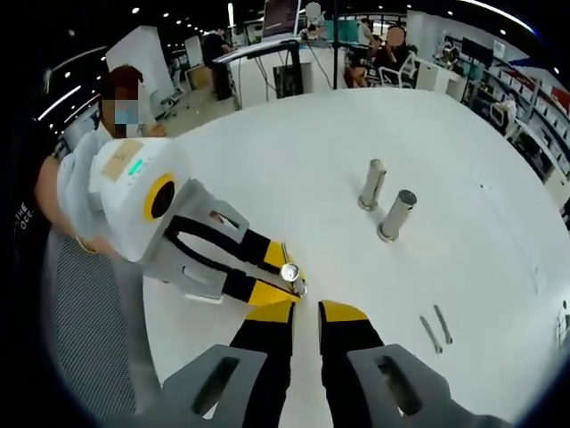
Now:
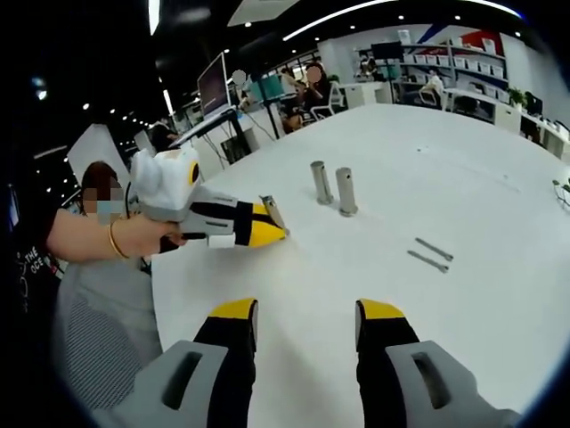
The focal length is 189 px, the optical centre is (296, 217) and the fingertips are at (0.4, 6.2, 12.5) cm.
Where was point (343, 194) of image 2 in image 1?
[392, 216]
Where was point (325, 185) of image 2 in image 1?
[376, 189]
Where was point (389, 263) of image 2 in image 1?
[398, 322]
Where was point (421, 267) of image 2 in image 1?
[423, 340]
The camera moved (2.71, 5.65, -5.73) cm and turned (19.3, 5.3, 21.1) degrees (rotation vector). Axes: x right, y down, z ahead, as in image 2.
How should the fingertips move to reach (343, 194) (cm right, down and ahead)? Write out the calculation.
Match in image 1: (392, 216)
Lens distortion: small
Without the rotation = (392, 216) rotated by (-19.3, -5.3, -21.1) degrees = (378, 247)
Parallax in y = 247 - 194 = 53 px
Pixels from centre = 247 - 217 = 30 px
Depth = (focal length * move down - pixels from centre * move ahead) / parallax = (189 * 5.65 - 30 * (-5.73)) / 53 = (1067.85 - (-171.9)) / 53 = 1239.75 / 53 = 23.4 cm
Right of the camera = (x - centre x) * depth / focal length = (343 - 296) * 23.4 / 189 = 5.8 cm
Down from the camera = (y - centre y) * depth / focal length = (194 - 217) * 23.4 / 189 = -2.8 cm
Offset = (right, down, depth) - fingertips = (5.8, -2.8, 23.4) - (0.4, 6.2, 12.5) = (5.4, -9.0, 10.9) cm
Would the fingertips close on that exact spot? no
